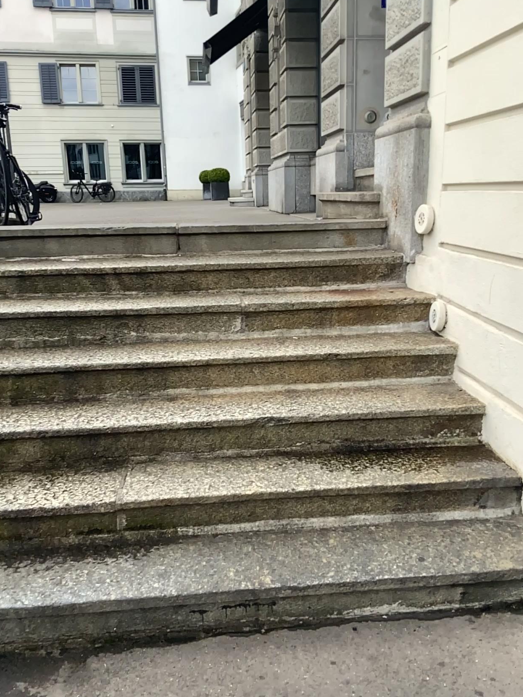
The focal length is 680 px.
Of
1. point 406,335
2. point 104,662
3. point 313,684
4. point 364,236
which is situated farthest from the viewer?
point 364,236

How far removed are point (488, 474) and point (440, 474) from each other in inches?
7.0

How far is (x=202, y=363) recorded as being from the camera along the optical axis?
10.2 ft

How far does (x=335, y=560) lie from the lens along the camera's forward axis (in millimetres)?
2291

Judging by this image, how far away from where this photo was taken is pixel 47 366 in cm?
301

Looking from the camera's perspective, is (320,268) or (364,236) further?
(364,236)

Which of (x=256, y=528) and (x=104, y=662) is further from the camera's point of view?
(x=256, y=528)

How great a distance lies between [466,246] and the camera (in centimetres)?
299

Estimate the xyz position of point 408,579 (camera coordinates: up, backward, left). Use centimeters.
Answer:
(-77, -223, -49)

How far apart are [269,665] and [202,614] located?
28 centimetres

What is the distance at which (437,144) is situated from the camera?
329 centimetres

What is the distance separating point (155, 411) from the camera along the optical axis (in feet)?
9.21

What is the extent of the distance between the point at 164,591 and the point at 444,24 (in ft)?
9.27

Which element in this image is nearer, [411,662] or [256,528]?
[411,662]

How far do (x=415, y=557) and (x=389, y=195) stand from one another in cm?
235

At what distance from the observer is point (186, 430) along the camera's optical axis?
2.78 meters

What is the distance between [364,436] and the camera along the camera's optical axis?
277cm

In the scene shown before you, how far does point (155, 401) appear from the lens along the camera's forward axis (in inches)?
113

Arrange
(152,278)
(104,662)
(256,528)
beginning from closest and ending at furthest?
(104,662) < (256,528) < (152,278)

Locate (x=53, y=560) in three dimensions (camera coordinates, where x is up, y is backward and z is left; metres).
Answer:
(-0.73, -2.32, 0.71)

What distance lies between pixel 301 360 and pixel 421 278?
95cm

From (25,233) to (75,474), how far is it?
170 cm

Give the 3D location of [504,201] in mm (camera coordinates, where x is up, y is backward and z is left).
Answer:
(569, -2612, -942)
